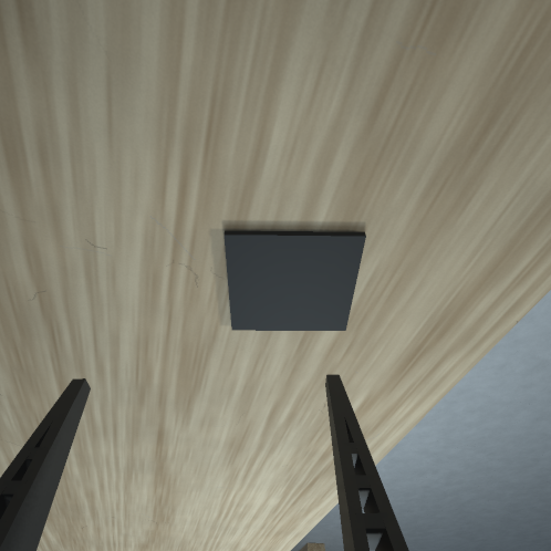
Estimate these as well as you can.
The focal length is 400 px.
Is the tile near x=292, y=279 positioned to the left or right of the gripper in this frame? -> right
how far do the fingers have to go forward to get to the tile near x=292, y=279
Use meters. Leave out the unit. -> 0.065
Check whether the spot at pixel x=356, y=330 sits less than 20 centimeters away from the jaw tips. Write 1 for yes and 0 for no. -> 1
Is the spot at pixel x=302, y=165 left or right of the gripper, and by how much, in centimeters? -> right: 3.2
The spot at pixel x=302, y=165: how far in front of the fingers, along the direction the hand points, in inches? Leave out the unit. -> 2.6
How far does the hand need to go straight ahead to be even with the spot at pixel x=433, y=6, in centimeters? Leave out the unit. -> 6.4
